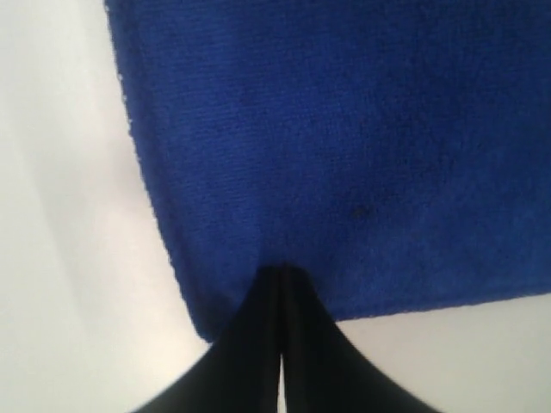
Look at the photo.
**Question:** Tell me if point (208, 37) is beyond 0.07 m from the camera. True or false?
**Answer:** true

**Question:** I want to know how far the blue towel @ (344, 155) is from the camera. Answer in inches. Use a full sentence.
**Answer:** In camera coordinates, the blue towel @ (344, 155) has a depth of 4.3 in.

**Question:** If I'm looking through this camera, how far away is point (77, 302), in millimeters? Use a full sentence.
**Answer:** In camera coordinates, point (77, 302) has a depth of 128 mm.

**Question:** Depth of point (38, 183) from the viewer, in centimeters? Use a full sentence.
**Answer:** The range from the camera to point (38, 183) is 11.4 cm.

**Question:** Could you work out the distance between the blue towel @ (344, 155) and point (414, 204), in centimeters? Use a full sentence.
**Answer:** Measured in 3D, the distance from the blue towel @ (344, 155) to point (414, 204) is 2.4 cm.

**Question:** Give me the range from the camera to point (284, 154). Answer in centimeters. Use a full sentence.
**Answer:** Point (284, 154) is at a depth of 10.8 cm.

